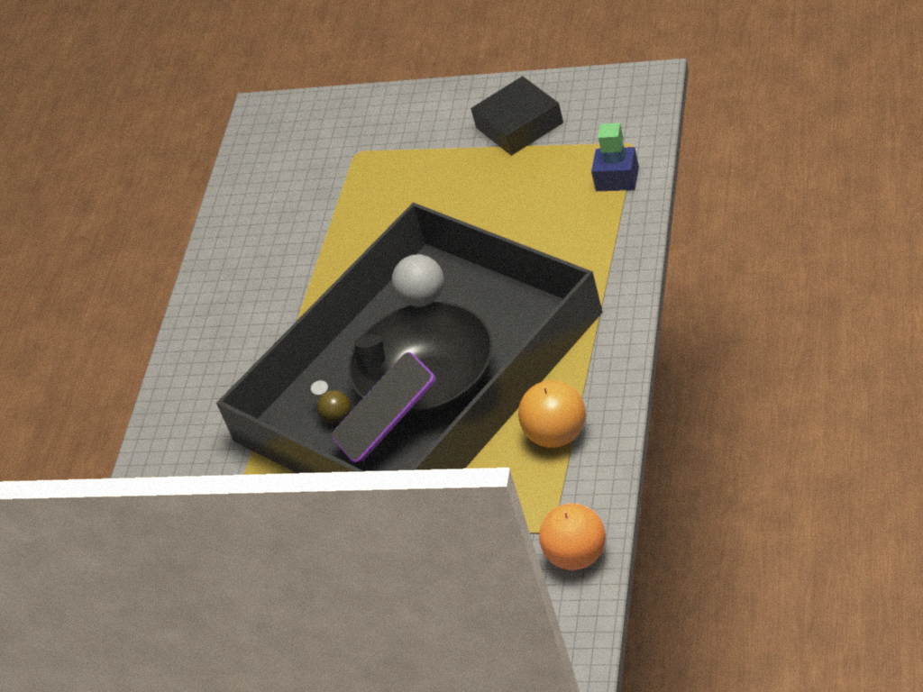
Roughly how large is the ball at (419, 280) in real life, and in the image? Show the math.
True size ≈ 6.5 cm
Edges: (392, 280), (443, 280)
Size in the image = 443 − 392 = 51 px
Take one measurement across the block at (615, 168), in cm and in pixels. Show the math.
True size ≈ 6.3 cm
Edges: (591, 170), (638, 168)
Size in the image = √((638 − 591)² + (170 − 168)²) = 47 px
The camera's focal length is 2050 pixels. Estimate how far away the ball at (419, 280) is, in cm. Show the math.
Depth = focal length × true size / size in the image = 2050 × 6.5 / 51 = 261.3 cm
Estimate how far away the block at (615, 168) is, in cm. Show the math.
Depth = focal length × true size / size in the image = 2050 × 6.3 / 47 = 274.8 cm
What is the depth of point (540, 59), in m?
4.170
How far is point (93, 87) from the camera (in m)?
4.443
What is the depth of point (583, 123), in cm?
289.7
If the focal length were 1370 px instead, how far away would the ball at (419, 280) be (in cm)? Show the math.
Depth = focal length × true size / size in the image = 1370 × 6.5 / 51 = 174.6 cm
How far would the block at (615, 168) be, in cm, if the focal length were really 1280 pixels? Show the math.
Depth = focal length × true size / size in the image = 1280 × 6.3 / 47 = 171.6 cm
